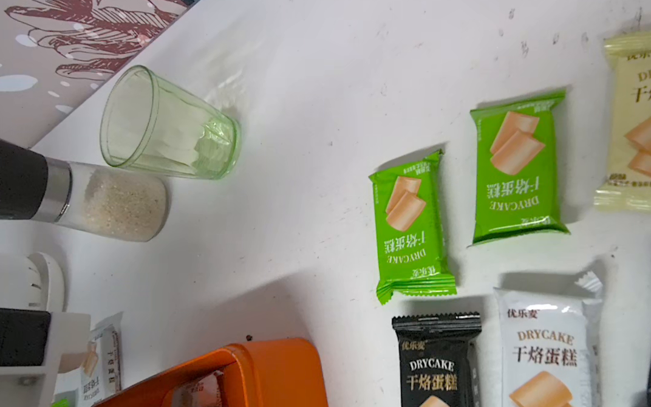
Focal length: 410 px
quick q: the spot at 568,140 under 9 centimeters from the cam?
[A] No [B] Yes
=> [A] No
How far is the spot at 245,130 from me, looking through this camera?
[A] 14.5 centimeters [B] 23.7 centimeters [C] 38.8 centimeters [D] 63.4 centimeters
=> [C] 38.8 centimeters
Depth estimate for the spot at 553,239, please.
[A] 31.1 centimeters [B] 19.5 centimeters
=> [B] 19.5 centimeters
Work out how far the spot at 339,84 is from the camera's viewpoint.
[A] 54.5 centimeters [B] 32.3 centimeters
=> [B] 32.3 centimeters
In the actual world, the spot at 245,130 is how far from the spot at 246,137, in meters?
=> 0.008 meters
